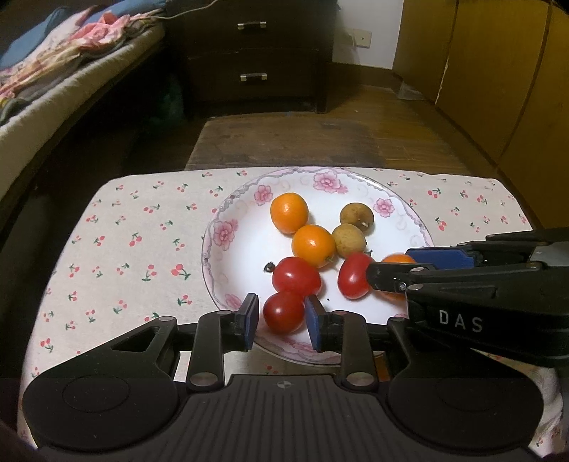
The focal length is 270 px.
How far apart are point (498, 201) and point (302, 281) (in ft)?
1.01

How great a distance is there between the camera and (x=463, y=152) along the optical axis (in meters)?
0.78

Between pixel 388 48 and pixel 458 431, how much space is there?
1512mm

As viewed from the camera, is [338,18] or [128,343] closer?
[128,343]

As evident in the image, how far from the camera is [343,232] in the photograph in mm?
206

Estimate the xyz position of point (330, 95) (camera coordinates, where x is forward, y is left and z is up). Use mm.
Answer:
(1064, -207, 653)

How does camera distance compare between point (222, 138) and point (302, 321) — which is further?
point (222, 138)

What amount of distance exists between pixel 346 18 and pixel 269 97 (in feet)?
2.10

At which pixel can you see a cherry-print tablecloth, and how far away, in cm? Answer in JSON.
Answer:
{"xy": [135, 249], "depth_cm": 22.9}

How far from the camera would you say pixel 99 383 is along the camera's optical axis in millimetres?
49

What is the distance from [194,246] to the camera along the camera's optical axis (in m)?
0.23

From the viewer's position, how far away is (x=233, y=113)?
0.91 meters

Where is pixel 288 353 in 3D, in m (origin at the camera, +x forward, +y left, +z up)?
(0.147, -0.002, -0.067)

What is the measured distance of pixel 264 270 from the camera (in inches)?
8.32

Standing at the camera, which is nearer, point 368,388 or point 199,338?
point 368,388

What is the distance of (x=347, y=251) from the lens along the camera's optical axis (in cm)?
20.3

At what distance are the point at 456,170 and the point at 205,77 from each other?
93.6 cm

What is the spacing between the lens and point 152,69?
0.56m
